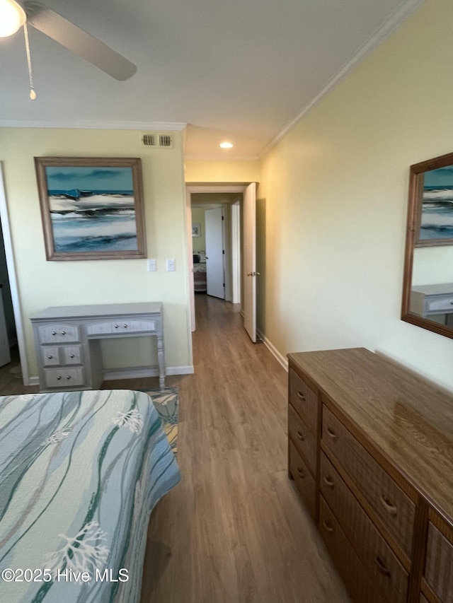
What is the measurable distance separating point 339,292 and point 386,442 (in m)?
1.35

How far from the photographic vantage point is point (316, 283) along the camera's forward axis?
2.63 meters

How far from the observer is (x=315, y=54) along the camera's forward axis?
6.06 feet

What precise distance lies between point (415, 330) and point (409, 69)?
3.94 ft

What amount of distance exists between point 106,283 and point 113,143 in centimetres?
130

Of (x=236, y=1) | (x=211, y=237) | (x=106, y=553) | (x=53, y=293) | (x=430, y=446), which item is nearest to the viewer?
(x=106, y=553)

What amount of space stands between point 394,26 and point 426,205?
897 mm

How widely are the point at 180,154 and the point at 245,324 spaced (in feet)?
8.70

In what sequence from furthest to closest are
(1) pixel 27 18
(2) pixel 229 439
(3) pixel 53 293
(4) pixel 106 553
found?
(3) pixel 53 293, (2) pixel 229 439, (1) pixel 27 18, (4) pixel 106 553

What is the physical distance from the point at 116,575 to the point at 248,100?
2.76m

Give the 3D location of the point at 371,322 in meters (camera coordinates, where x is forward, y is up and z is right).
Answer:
(1.90, -0.12, 0.84)

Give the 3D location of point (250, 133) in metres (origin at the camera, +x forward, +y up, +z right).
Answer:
(3.23, 1.66, 0.24)

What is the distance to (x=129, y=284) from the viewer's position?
324cm

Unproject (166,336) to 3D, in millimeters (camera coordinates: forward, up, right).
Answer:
(3391, -367, -620)

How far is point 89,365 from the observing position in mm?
2873

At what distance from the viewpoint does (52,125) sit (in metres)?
2.88

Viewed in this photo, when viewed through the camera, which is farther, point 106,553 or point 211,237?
point 211,237

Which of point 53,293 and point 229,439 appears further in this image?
point 53,293

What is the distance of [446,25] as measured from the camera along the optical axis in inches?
50.9

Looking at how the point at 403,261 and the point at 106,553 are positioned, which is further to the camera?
the point at 403,261

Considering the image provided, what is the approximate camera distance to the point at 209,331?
5078mm

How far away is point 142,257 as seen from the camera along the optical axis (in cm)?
316

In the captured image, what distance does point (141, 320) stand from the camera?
2904 mm
